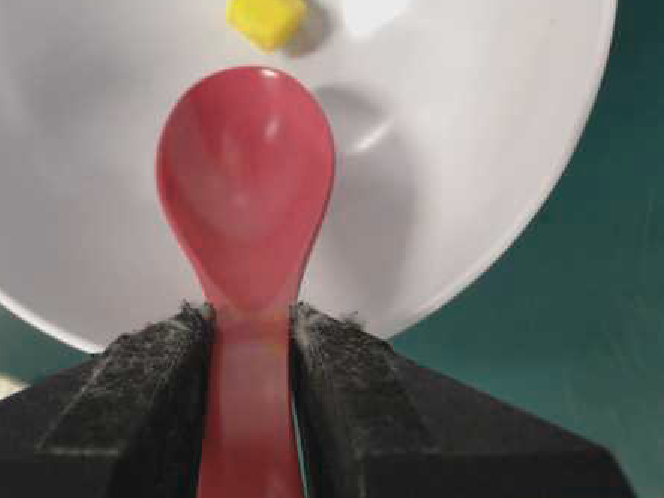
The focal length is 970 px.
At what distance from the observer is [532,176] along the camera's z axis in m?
0.186

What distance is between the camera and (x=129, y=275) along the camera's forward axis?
0.211m

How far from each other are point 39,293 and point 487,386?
113 millimetres

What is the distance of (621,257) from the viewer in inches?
9.47

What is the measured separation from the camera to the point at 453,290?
183 millimetres

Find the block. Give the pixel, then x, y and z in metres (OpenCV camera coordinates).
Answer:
[267,9], at (-0.015, -0.054, 0.222)

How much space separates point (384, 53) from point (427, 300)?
73 millimetres

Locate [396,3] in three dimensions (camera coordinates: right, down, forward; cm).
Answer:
(1.5, -5.7, 22.9)

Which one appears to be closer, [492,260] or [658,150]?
[492,260]

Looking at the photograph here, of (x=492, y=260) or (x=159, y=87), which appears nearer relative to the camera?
(x=492, y=260)

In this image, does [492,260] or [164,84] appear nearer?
[492,260]

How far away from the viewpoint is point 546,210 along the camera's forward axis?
24.2 cm

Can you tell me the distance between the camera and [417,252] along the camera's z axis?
0.653ft

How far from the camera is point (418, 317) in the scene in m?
0.182

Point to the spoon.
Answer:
(246, 188)

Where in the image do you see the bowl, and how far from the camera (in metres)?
(21, 92), 0.220 metres

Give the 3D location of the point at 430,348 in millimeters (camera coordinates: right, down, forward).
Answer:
(25, 25, 247)

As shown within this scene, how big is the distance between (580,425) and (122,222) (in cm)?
12.2

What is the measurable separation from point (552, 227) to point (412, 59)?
0.054 m

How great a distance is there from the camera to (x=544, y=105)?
0.192m
